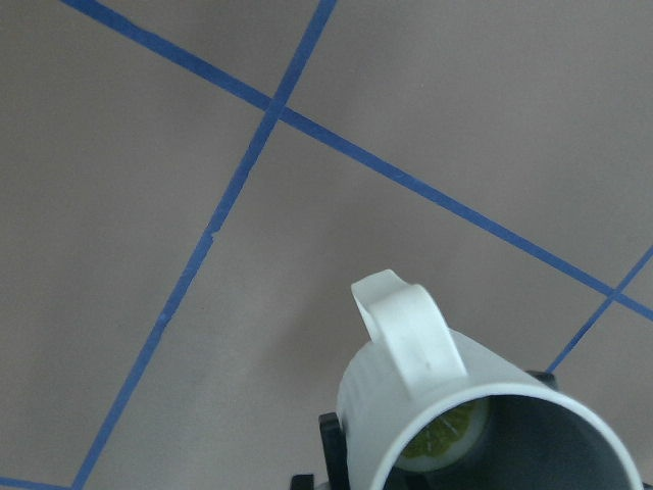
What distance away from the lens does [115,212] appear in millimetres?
328

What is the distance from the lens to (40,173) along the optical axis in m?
0.305

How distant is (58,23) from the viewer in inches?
10.72

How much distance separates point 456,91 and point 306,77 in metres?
0.112

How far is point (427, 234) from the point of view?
0.395 m

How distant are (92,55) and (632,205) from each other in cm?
45.2

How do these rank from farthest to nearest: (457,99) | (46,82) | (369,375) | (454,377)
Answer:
(457,99) > (46,82) > (369,375) > (454,377)

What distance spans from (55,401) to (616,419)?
61.3cm

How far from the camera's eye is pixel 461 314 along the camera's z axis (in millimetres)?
444

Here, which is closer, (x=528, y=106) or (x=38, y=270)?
(x=38, y=270)

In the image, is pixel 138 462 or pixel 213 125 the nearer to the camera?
pixel 213 125

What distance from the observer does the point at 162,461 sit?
0.436 metres

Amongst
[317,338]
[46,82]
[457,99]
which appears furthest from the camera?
[317,338]

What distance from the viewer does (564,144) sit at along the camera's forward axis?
1.271 feet

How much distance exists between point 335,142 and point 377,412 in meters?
0.225

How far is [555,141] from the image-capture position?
38.4 centimetres

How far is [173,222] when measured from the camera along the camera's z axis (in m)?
0.340

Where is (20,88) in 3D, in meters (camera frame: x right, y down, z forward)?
(-0.183, -0.095, 0.282)

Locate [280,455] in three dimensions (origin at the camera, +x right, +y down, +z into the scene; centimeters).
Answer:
(-4.6, 20.6, 46.9)

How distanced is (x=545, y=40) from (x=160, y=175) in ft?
0.954

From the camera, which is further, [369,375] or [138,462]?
[138,462]

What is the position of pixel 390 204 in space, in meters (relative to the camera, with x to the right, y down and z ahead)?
(0.050, -0.034, 0.375)

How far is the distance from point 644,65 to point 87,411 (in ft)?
1.739
